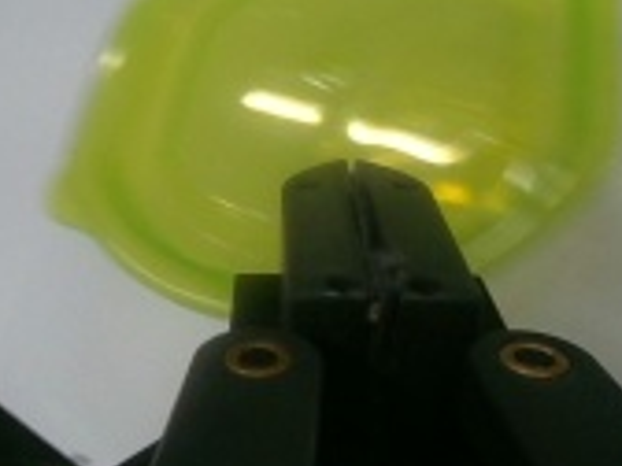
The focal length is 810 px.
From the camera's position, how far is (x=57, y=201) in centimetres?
24.0

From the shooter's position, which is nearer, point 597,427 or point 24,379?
point 597,427

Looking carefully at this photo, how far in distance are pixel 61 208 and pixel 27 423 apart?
66mm

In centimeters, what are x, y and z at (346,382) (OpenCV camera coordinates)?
(0.3, 1.5, 8.2)

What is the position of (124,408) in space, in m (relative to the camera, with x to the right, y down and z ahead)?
(-0.046, 0.043, 0.198)

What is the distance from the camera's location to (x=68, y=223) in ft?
0.768

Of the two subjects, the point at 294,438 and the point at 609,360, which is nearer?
the point at 294,438

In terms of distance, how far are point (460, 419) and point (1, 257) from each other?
19.2 cm

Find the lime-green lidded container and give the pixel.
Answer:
(357,75)

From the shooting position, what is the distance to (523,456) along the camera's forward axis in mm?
63

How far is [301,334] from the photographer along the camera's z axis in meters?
0.081

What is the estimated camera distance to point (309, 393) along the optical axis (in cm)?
6.9

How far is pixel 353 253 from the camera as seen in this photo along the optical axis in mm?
88

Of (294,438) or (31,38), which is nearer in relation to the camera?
(294,438)

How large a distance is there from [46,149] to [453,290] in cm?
20.1

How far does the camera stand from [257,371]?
74mm

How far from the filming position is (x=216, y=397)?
6.9cm
